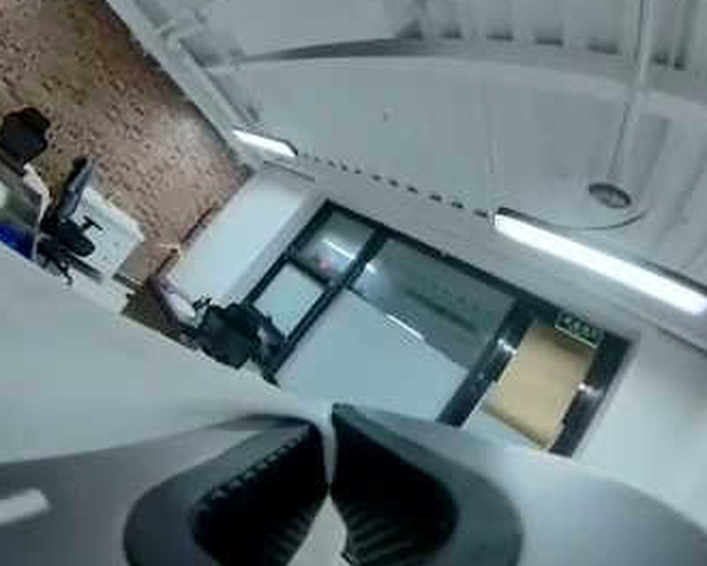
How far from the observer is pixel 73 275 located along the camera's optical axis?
2758 mm

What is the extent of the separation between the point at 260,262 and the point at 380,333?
1.68 metres

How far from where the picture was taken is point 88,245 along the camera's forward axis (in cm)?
267.2

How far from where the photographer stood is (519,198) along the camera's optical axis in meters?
2.13

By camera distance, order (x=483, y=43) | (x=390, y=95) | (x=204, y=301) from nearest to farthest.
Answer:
(x=483, y=43), (x=390, y=95), (x=204, y=301)

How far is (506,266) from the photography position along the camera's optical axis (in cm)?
259.0

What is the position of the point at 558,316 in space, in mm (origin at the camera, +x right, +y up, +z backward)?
(1508, -267, -2202)

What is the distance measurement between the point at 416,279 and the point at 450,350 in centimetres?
77.6

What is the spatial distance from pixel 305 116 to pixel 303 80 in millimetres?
577

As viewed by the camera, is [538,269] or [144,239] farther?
[144,239]

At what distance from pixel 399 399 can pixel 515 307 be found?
48.97 inches

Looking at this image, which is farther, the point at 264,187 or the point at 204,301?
the point at 264,187

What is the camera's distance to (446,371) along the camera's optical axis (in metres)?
2.65

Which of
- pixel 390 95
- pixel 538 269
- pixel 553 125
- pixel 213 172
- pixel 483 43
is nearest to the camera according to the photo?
pixel 483 43

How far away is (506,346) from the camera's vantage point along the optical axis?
252.4 cm

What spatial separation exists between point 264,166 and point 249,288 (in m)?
1.90

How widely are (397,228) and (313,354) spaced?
5.147 feet

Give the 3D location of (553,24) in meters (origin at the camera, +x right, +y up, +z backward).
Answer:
(0.854, 1.042, -0.985)

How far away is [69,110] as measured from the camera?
96.84 inches

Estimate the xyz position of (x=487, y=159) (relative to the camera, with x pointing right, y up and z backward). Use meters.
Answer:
(0.913, 0.816, -2.013)

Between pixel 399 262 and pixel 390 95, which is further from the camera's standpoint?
pixel 399 262

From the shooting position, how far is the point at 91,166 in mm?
2396

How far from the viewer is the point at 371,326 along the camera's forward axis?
3.10 meters
